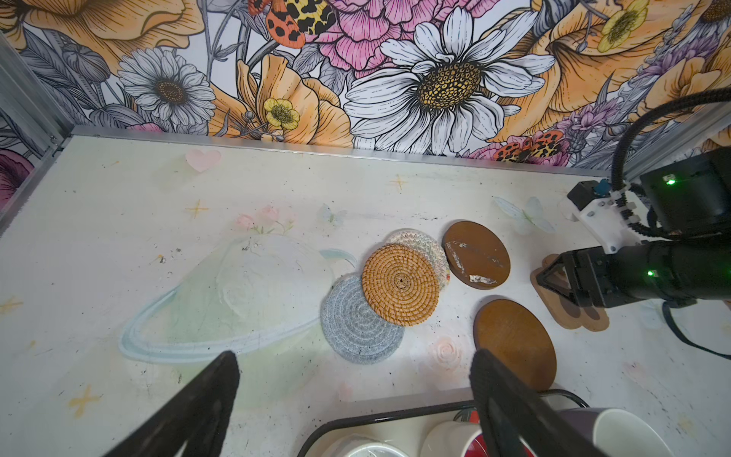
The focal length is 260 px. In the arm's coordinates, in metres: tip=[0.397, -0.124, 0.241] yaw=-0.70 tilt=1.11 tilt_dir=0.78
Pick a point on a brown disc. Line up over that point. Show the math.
Brown disc: pixel (475, 255)
Where the gripper would land: (316, 404)
Error right in the picture ≈ 0.235 m
Error up in the picture ≈ 0.182 m
Picture right, in the arm's axes = (cos(yaw), sin(yaw)) = (cos(-0.70), sin(-0.70)) = (0.765, -0.644)
Picture up, in the arm's axes = (-sin(yaw), cos(yaw)) = (0.644, 0.765)
Move = error right × picture right + error up × picture up = 0.235 × (0.765, -0.644) + 0.182 × (0.644, 0.765) = (0.297, -0.012) m
Target = tip + move = (0.397, -0.124) + (0.297, -0.012) = (0.694, -0.136) m
Distance to move = √(0.297² + (-0.012)²) = 0.297 m
Lined up to begin with (within 0.02 m)? 0.297 ≥ 0.02, so no
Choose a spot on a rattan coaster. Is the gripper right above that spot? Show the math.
Rattan coaster: pixel (401, 283)
Where the gripper would land: (316, 404)
Error right in the picture ≈ 0.105 m
Error up in the picture ≈ 0.129 m
Picture right, in the arm's axes = (cos(yaw), sin(yaw)) = (cos(-0.70), sin(-0.70)) = (0.765, -0.644)
Picture up, in the arm's axes = (-sin(yaw), cos(yaw)) = (0.644, 0.765)
Move = error right × picture right + error up × picture up = 0.105 × (0.765, -0.644) + 0.129 × (0.644, 0.765) = (0.163, 0.031) m
Target = tip + move = (0.397, -0.124) + (0.163, 0.031) = (0.560, -0.093) m
Distance to move = √(0.163² + 0.031²) = 0.166 m
Lined up (within 0.02 m)? 0.166 ≥ 0.02, so no
